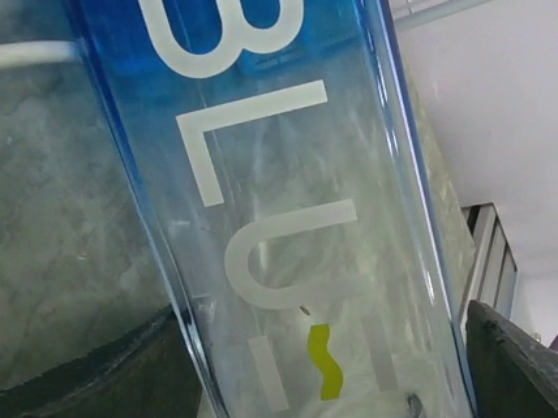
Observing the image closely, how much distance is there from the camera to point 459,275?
351 millimetres

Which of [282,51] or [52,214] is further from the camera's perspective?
[52,214]

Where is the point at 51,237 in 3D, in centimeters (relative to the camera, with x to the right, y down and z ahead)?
(-5.0, 0.7, 13.4)

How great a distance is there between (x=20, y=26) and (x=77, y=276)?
0.057 metres

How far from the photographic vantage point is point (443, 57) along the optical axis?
0.379m

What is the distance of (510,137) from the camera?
1.289 ft

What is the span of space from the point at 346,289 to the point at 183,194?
0.122ft

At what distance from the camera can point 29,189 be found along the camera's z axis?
0.432ft

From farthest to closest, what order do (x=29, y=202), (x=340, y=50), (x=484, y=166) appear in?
(x=484, y=166), (x=29, y=202), (x=340, y=50)

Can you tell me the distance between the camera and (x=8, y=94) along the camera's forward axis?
0.434 feet

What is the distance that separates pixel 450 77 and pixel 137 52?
0.320 meters

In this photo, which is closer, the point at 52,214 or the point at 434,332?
the point at 434,332

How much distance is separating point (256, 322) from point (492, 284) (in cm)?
32.4

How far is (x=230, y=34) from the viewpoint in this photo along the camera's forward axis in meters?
0.104

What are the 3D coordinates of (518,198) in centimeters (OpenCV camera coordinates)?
(18.7, -0.9, 42.0)

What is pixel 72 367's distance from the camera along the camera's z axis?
0.325 feet

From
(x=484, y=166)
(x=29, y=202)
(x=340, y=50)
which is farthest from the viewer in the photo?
(x=484, y=166)

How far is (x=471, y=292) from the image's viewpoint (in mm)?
361

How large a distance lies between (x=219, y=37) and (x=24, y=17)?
59 mm

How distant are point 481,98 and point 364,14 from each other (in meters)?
0.315

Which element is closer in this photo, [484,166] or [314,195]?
[314,195]

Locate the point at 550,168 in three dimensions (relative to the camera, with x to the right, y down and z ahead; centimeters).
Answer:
(20.1, -3.1, 39.4)

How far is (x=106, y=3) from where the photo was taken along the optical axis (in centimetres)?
10.6
